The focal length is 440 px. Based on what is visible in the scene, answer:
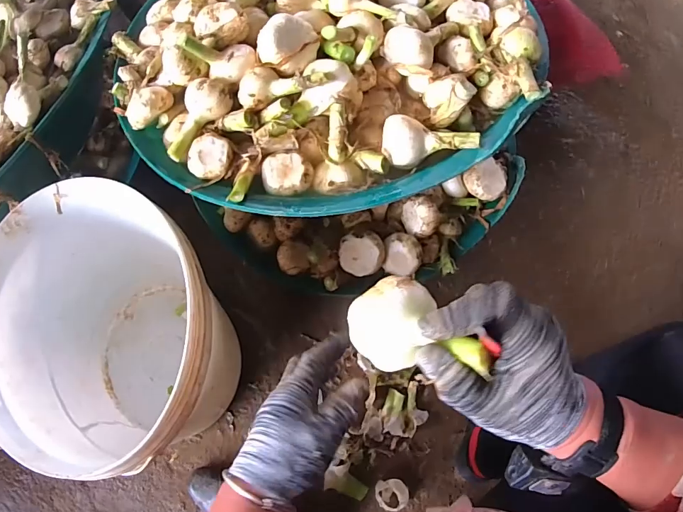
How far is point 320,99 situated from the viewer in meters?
0.42

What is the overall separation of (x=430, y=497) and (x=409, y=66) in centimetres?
65.4

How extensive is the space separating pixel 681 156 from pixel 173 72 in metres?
1.22

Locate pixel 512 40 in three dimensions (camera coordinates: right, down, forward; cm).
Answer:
(18.6, -25.2, 42.6)

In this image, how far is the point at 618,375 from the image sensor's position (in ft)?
1.17

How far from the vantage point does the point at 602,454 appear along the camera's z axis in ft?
0.80

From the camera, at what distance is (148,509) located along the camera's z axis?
2.029 ft

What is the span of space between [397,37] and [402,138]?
113 millimetres

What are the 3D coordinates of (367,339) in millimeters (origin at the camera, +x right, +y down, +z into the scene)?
(17, 56, 289)

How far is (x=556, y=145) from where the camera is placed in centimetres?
87.0

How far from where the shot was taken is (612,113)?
36.67 inches

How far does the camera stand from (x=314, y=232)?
0.58 m

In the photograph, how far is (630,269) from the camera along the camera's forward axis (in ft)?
2.60

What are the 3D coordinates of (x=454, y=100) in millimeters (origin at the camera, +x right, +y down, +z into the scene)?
(108, -157, 405)

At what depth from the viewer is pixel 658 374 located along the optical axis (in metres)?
0.32
